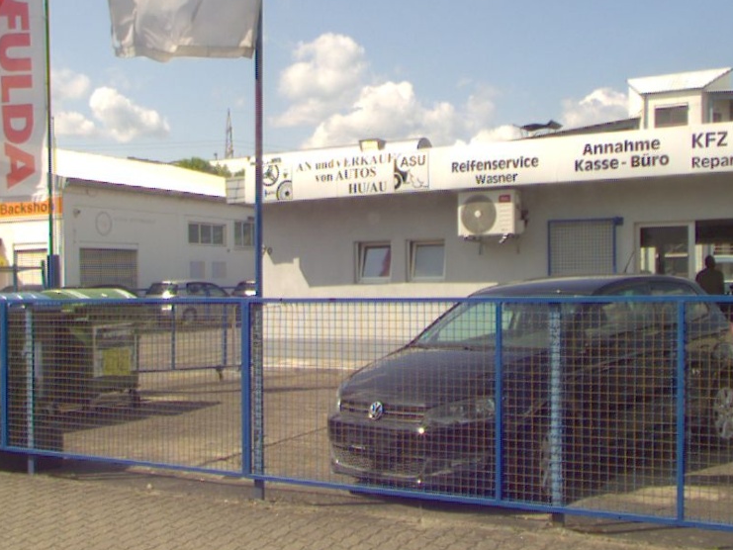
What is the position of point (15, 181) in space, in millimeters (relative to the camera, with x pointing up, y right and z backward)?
(1226, -4803, -12954)

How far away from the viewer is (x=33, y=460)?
7.20 meters

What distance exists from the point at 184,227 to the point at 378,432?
2962 cm

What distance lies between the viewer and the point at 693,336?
199 inches

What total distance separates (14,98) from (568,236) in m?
8.20

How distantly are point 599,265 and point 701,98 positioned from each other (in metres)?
65.3

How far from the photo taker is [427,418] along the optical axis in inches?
245

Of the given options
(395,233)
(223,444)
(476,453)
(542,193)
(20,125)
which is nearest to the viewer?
(476,453)

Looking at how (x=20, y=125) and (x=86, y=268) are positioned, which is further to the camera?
(x=86, y=268)

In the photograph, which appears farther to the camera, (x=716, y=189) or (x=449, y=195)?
(x=449, y=195)

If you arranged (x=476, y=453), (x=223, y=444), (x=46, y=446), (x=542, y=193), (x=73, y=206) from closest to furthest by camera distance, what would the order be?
(x=476, y=453) < (x=46, y=446) < (x=223, y=444) < (x=542, y=193) < (x=73, y=206)

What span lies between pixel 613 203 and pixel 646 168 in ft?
3.41

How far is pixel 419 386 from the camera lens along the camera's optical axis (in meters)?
5.99

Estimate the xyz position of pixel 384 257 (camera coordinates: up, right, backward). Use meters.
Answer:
(0.31, 0.30, -17.93)

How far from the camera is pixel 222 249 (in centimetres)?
3685

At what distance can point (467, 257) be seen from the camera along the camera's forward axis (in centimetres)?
1559

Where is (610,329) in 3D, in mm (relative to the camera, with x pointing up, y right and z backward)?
(-276, 1261, -5172)

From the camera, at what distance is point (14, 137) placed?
508 inches

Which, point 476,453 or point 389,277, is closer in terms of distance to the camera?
point 476,453

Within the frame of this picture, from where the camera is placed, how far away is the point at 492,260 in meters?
15.4

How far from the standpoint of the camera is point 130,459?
27.1 ft

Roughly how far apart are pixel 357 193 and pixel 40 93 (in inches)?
205

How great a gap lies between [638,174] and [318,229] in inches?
219
